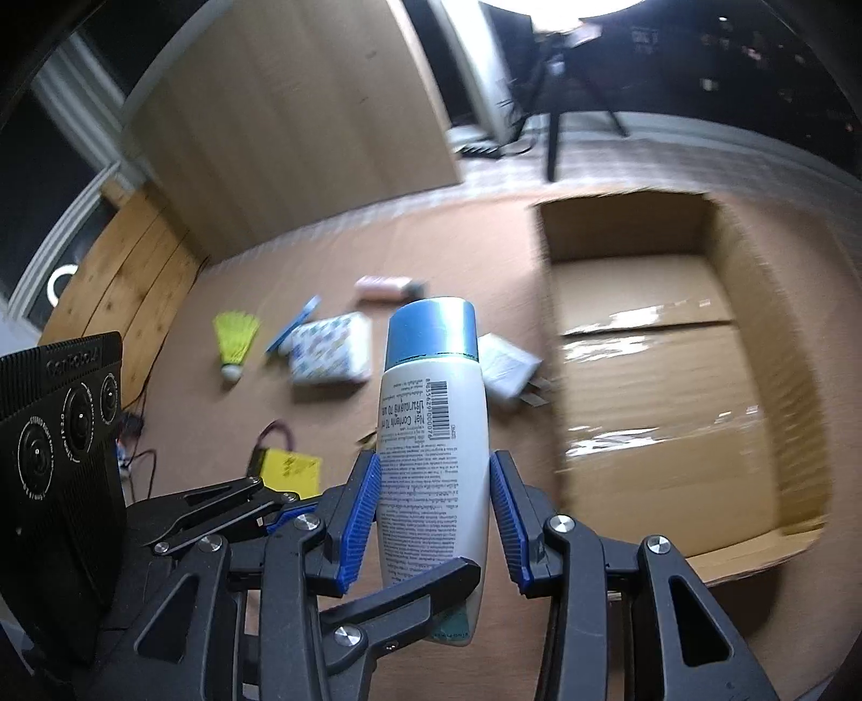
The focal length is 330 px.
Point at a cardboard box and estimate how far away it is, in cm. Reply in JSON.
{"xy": [687, 395], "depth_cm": 17.7}
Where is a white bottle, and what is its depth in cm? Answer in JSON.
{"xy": [432, 422], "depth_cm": 11.2}
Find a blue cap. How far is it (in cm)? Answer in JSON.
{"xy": [435, 327], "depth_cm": 12.5}
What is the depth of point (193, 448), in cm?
34.3
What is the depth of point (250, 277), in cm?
47.1
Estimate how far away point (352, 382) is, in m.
0.284
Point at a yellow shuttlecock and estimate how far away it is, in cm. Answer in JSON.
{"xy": [235, 327], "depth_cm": 34.7}
